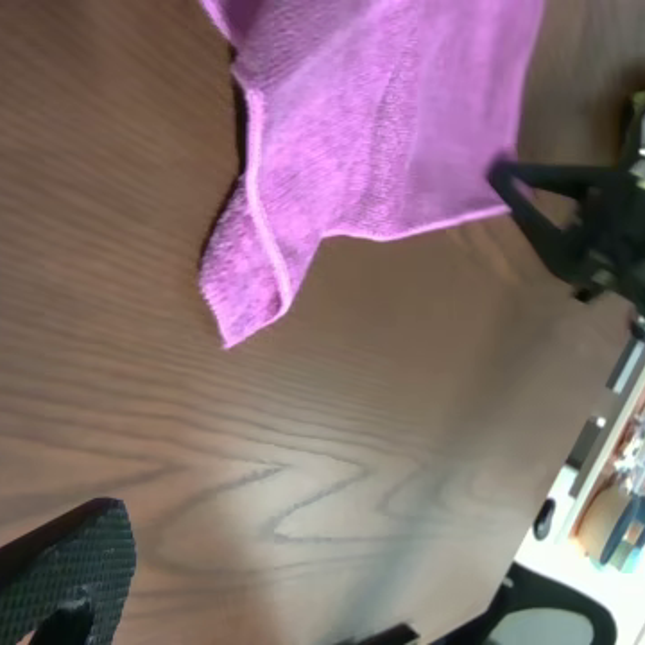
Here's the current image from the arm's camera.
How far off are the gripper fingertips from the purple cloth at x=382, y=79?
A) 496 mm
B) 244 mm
B) 244 mm
